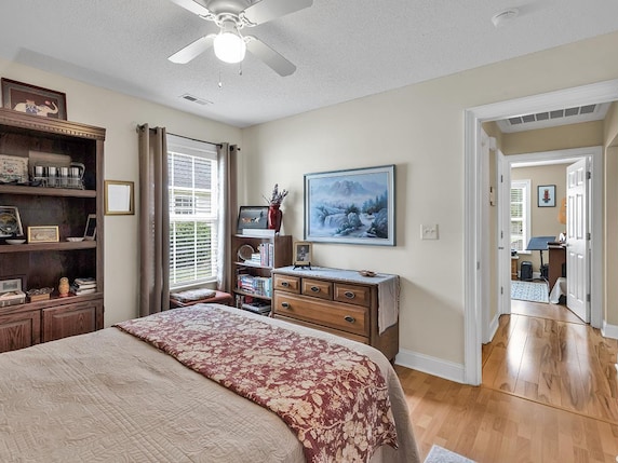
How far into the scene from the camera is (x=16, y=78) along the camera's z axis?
246 cm

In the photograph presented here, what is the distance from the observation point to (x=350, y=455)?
1.21 m

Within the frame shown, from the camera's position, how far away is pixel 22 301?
2.35 metres

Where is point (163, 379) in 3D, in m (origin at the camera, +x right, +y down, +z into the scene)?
(-0.61, 0.62, 1.35)

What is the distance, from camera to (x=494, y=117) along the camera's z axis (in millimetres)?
2646

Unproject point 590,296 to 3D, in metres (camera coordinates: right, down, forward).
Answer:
(3.51, 0.81, 4.15)

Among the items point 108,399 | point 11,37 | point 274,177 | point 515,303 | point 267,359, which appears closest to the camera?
point 108,399

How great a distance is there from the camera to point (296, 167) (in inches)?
151

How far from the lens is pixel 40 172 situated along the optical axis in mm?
2485

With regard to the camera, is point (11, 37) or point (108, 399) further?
point (11, 37)

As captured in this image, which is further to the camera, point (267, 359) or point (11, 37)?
point (11, 37)

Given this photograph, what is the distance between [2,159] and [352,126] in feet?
9.64

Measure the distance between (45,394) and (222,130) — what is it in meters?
3.43

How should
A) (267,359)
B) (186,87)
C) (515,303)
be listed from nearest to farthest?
(267,359) → (186,87) → (515,303)

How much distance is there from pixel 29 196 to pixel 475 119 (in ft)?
12.1

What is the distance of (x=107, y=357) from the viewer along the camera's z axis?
61.5 inches

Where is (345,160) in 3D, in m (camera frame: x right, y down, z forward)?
(0.38, -0.75, 3.44)

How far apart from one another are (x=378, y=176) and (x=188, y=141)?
2.17m

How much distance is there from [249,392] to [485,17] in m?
2.42

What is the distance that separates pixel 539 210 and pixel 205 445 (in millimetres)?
8339

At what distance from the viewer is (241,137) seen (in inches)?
171

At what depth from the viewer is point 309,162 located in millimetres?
3712
